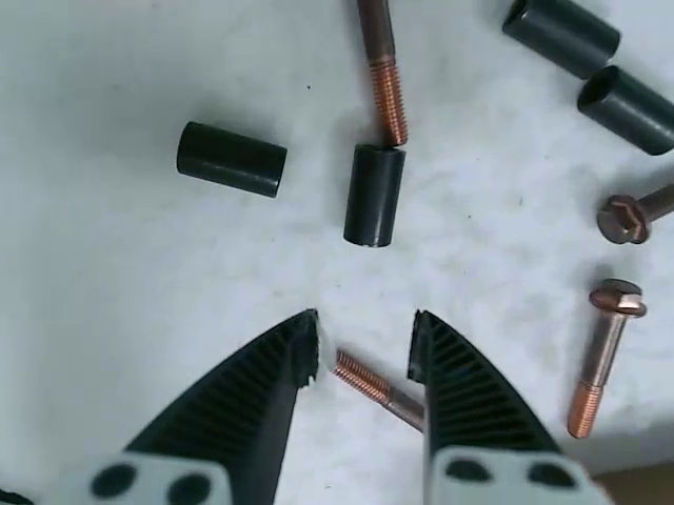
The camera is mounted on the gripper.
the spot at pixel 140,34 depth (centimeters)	15.2
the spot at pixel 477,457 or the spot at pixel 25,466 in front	spot at pixel 477,457
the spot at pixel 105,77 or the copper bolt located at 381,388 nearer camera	spot at pixel 105,77
